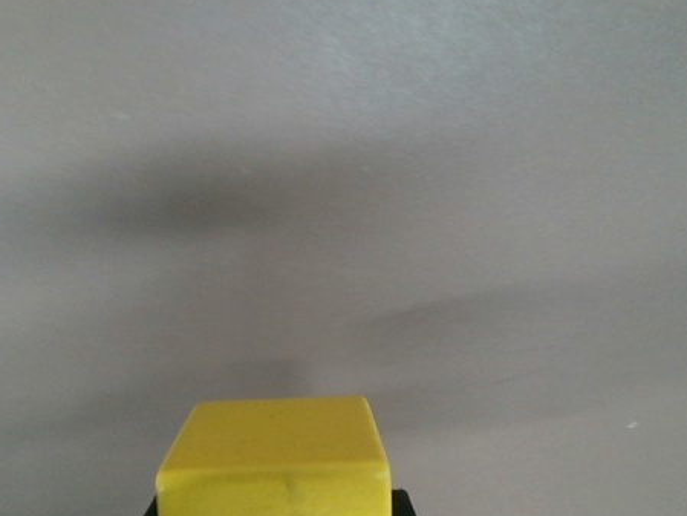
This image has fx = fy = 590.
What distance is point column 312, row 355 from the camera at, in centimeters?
22.5 cm
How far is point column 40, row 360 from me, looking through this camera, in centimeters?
22.2 cm
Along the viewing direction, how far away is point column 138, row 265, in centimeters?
21.5 cm
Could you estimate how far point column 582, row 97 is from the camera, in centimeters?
20.7 cm
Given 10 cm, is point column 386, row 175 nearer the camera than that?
No
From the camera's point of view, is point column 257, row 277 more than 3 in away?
Yes
